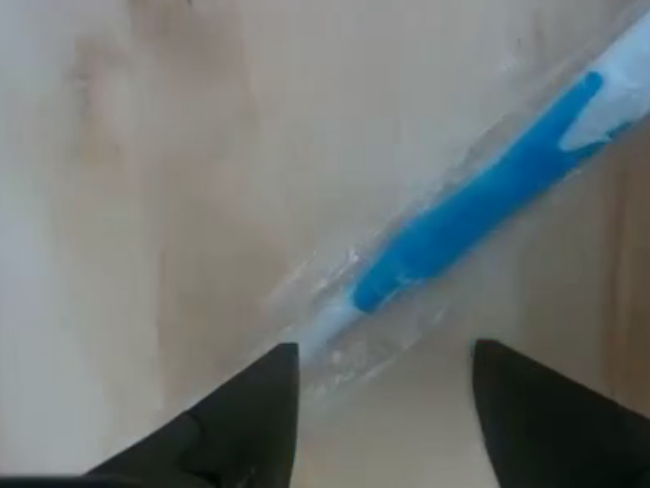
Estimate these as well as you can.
> quick check: the toothbrush @ x=506, y=208 left or right of the tool tip
A: right
B: left
A
